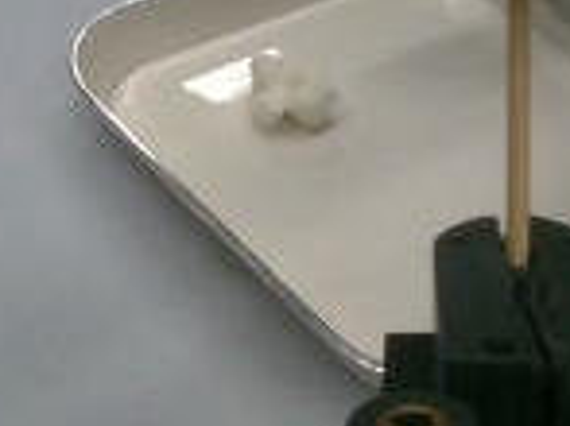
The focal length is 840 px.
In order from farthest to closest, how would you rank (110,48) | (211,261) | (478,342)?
1. (110,48)
2. (211,261)
3. (478,342)

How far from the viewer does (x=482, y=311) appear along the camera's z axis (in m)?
0.086

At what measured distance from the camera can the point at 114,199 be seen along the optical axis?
0.217 meters

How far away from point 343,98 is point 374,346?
0.086 m

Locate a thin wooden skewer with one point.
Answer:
(517, 106)

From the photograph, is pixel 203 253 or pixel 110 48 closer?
pixel 203 253

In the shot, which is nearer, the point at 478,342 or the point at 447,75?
the point at 478,342

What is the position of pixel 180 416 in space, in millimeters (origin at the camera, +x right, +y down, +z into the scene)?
(-20, 41, 175)

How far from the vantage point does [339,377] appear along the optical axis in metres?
0.181

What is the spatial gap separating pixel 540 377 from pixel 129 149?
14.8cm

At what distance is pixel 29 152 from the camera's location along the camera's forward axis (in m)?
0.227

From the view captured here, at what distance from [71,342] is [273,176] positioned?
2.58 inches

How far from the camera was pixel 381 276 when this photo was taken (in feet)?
0.653

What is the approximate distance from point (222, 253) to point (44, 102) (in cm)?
7.3

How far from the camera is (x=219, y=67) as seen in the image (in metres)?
0.251

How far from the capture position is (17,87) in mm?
246

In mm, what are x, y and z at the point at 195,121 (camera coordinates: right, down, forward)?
(-23, -24, 235)

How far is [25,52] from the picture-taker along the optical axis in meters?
0.257
